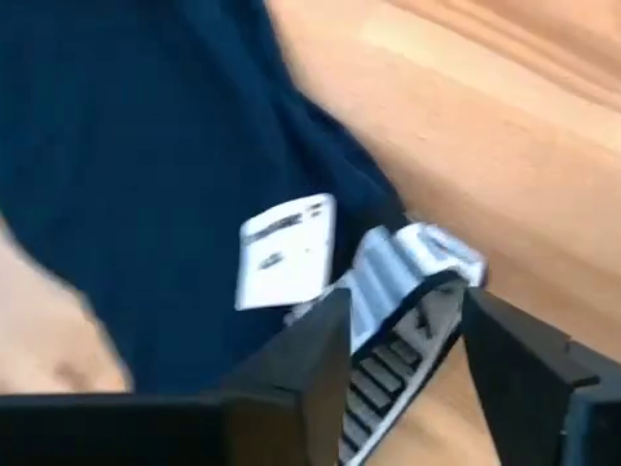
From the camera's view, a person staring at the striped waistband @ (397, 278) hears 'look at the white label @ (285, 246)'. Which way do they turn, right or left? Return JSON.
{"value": "left"}
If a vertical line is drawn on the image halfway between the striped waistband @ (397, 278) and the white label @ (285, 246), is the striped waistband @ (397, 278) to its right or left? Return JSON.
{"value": "right"}
